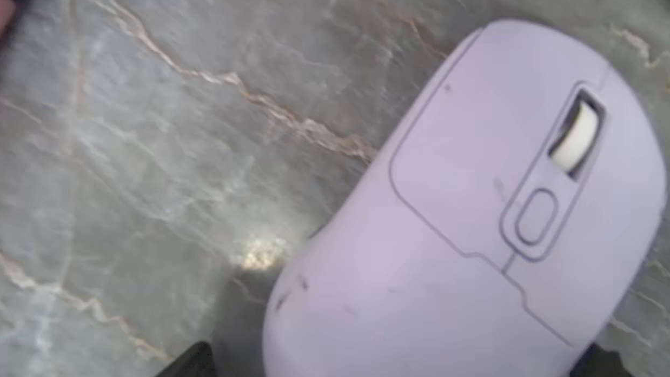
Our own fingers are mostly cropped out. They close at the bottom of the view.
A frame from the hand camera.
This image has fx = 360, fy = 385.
To get my fingers lined up with the mouse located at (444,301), which way and how far do I move sideways?
1.0 cm right
For the mouse, give the up-or-down offset from the gripper's boresight in the wrist image.
3.7 cm up
